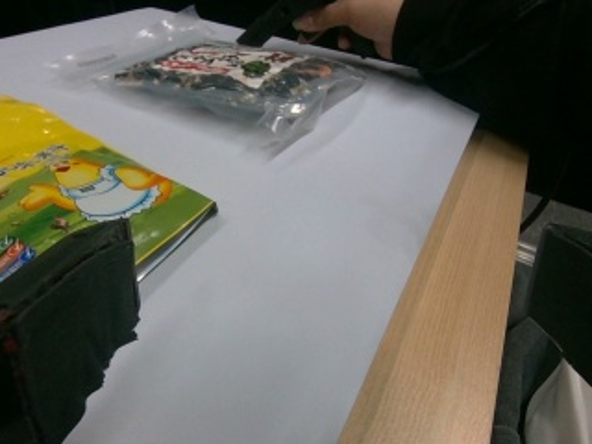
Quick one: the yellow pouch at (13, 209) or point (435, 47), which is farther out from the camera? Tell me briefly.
Point (435, 47) is more distant.
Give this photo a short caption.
Two packaged goods on a white-topped table
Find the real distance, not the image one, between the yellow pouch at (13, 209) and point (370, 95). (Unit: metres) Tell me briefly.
Looks like 0.326m.
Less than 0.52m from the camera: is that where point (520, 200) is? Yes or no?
Yes.
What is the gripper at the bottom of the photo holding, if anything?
Nothing, it's empty
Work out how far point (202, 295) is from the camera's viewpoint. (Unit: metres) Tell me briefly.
Roughly 0.196m from the viewpoint.
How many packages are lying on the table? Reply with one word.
Two
